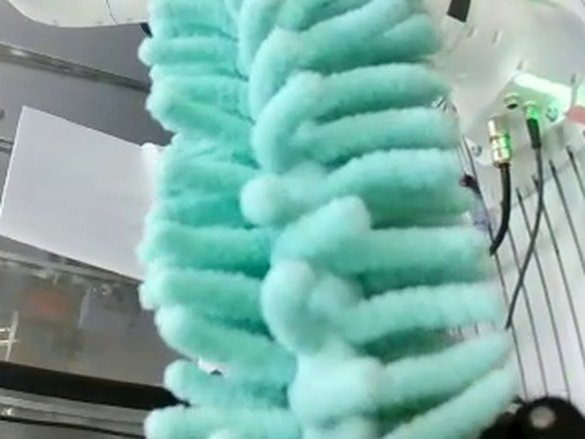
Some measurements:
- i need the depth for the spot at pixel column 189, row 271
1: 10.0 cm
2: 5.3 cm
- 1
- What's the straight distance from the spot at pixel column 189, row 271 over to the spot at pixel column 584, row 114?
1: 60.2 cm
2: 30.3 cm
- 1
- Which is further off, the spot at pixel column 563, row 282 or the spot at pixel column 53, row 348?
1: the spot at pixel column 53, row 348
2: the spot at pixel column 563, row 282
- 1
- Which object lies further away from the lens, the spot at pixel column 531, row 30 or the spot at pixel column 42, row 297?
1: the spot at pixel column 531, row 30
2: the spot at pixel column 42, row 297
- 2
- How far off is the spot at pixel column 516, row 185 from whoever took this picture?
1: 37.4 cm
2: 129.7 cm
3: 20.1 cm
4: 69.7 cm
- 4
